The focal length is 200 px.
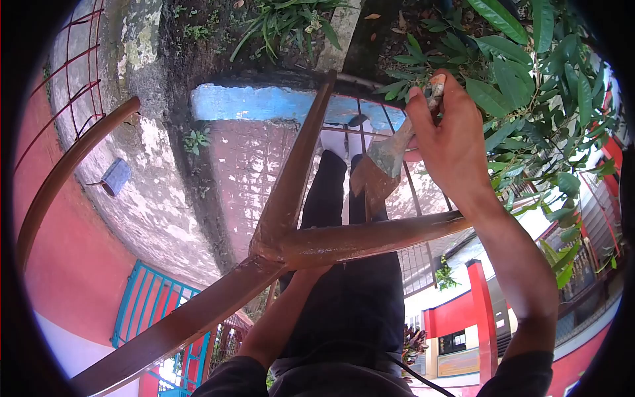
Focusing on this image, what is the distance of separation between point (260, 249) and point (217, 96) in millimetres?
587

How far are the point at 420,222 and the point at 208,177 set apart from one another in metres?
0.834

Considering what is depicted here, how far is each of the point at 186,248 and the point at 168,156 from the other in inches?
26.99

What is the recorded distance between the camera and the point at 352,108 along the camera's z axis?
78.8 cm

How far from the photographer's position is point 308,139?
0.357 meters

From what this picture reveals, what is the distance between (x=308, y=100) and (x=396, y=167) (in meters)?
0.554

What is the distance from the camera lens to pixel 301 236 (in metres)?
0.206

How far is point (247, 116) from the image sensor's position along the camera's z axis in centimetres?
63.1

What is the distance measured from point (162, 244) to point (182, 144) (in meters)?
0.877

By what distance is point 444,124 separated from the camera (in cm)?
15.3

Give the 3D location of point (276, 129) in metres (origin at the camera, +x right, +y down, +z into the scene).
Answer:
(-0.179, -0.245, 0.702)

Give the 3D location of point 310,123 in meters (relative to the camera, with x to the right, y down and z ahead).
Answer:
(-0.029, -0.153, 0.403)

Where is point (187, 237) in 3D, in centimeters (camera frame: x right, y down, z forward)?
(-69.9, 20.4, 84.6)

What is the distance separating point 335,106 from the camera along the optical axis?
0.733 meters

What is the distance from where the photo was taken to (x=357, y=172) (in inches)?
11.86

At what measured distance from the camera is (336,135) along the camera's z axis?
86.4cm

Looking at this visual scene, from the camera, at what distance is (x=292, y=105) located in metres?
0.661
